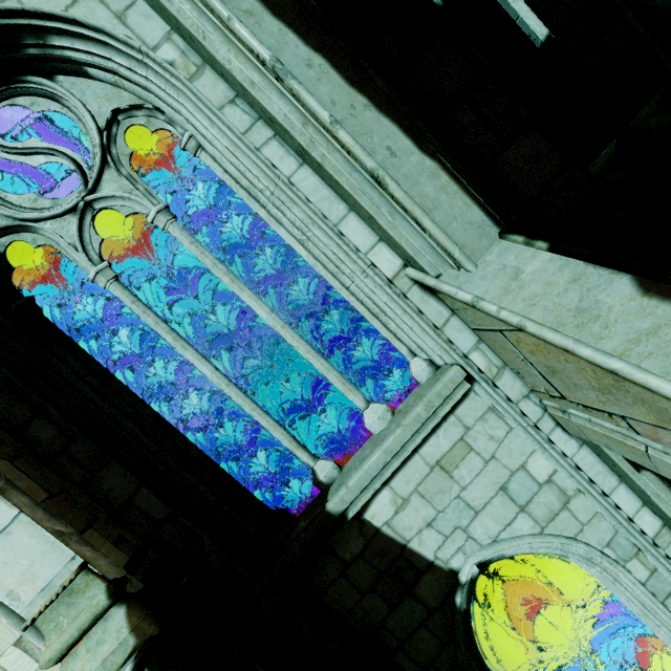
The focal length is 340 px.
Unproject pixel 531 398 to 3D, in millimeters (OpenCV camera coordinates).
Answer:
(1975, 641, 3389)

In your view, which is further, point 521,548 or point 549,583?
point 549,583

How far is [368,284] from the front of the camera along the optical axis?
333 centimetres

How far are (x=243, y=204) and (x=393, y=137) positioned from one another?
210 inches

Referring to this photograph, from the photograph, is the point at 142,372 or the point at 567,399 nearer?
the point at 567,399

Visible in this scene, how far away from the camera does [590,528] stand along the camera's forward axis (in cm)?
367

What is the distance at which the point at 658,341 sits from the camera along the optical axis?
187cm

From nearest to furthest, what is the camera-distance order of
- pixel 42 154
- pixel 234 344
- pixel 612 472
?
pixel 42 154
pixel 612 472
pixel 234 344

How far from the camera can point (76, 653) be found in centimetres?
258

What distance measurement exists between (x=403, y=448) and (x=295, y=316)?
8552mm

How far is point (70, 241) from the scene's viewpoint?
3.24 meters

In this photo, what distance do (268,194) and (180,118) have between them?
1116 mm

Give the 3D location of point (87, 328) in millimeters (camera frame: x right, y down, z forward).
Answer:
(-2725, -75, 3688)

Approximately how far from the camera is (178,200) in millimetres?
8367

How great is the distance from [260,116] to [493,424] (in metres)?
3.74

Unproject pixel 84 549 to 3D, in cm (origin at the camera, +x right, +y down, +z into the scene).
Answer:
(-196, 168, 262)

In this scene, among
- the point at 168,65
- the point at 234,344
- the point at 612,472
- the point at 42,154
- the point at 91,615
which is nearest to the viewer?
the point at 91,615

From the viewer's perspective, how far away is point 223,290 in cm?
1093

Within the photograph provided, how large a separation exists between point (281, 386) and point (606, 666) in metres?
9.36

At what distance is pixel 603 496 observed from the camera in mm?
3447

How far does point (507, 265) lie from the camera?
104 inches

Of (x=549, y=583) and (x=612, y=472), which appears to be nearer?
(x=612, y=472)

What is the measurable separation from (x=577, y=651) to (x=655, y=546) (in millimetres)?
7171
